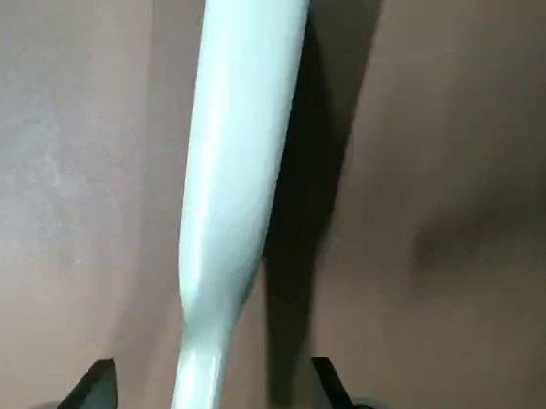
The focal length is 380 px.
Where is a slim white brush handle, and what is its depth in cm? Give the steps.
Pixel: (236, 173)
Edge pixels: (182, 224), (265, 237)
Size in pixels = √((265 - 182)² + (237 - 224)²) = 84 px
Physical size ≈ 3.4 cm
Depth = focal length · physical size / size in pixels = 380 · 3.4 / 84 = 15.4 cm
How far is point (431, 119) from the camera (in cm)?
19.1
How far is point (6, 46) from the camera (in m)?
0.198
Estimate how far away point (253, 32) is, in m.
0.128
